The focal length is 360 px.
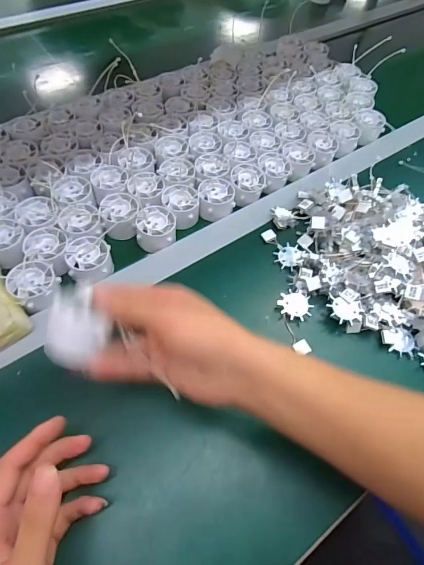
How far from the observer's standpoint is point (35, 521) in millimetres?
229

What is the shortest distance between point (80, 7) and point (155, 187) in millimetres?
636

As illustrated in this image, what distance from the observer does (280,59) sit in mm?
686

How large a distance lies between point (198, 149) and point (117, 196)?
0.145 m

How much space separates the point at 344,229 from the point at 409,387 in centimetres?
19.8

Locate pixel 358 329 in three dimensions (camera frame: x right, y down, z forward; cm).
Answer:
(16.6, 5.3, 41.1)

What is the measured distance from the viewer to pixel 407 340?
41.2 cm

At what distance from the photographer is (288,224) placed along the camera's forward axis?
1.593 ft

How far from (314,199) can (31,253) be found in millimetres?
370

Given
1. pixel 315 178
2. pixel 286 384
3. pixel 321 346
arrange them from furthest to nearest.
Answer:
pixel 315 178
pixel 321 346
pixel 286 384

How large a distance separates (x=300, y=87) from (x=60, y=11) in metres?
0.582

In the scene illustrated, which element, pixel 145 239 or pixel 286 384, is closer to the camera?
pixel 286 384

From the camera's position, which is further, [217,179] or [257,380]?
[217,179]

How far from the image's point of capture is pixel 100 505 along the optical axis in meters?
0.288

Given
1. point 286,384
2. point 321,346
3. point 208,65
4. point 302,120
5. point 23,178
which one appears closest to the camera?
point 286,384

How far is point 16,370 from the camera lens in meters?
0.366

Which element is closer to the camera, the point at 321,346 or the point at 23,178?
the point at 321,346

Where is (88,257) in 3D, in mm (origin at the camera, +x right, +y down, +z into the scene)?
(-144, -29, 422)

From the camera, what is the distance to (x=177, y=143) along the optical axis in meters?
0.535

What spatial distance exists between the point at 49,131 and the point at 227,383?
0.463 meters

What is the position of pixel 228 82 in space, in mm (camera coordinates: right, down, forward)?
(28, -348, 633)

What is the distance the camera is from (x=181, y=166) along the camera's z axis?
511mm

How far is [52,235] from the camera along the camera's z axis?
434 mm
